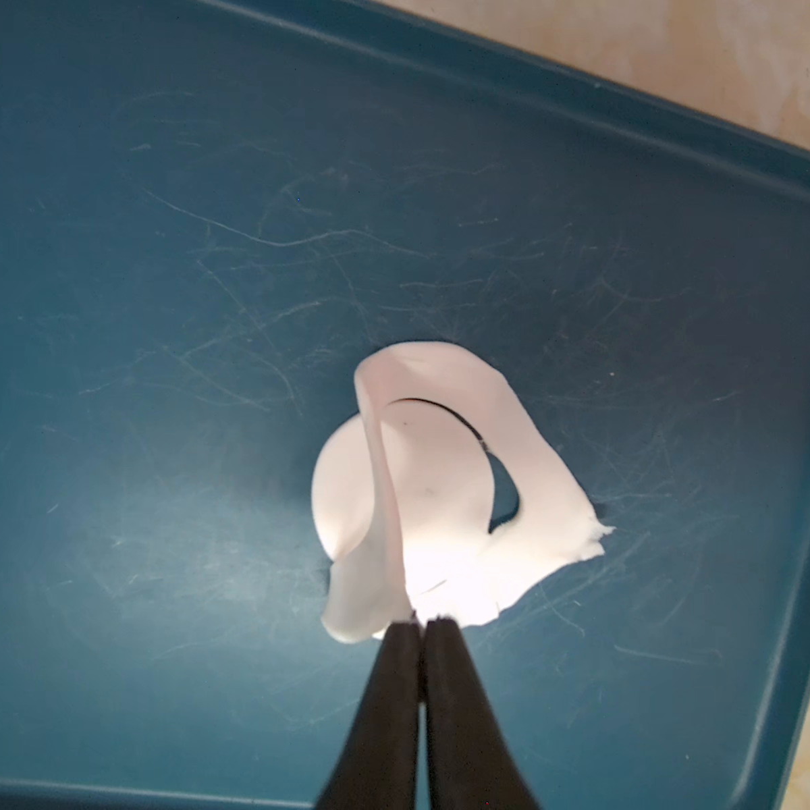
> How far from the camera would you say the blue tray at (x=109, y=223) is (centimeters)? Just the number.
14.3
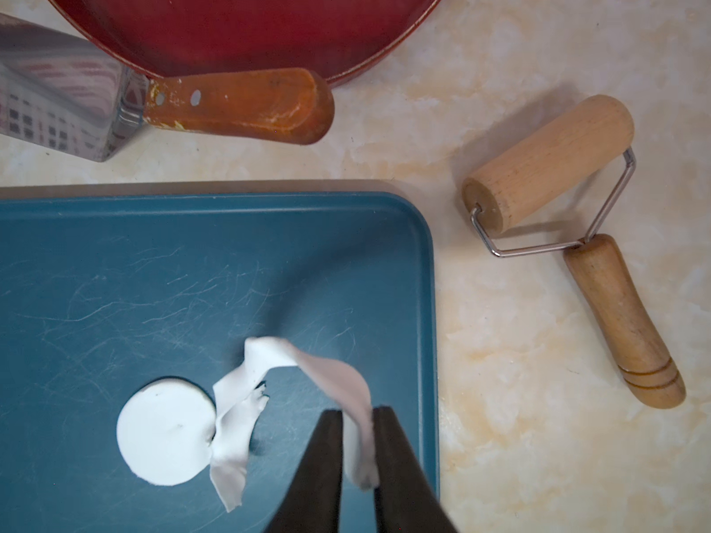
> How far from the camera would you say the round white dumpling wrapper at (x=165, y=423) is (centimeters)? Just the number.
19.3
